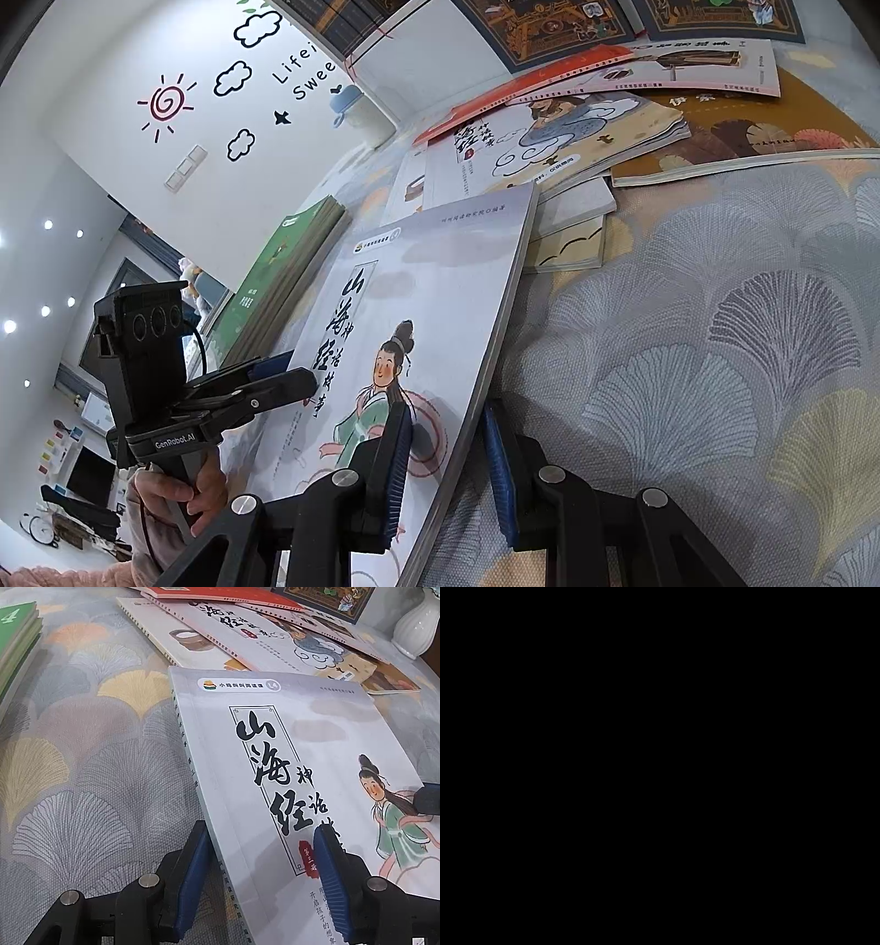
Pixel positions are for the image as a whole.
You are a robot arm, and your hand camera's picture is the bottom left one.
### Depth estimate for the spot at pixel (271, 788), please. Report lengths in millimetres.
Around 133 millimetres

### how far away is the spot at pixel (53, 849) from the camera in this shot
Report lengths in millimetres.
Around 99 millimetres

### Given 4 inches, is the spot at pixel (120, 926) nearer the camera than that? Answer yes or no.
Yes

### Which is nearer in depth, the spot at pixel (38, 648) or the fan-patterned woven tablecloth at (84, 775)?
The fan-patterned woven tablecloth at (84, 775)

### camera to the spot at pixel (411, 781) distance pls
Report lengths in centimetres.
Around 16.6 centimetres

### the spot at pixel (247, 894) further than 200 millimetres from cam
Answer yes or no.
No

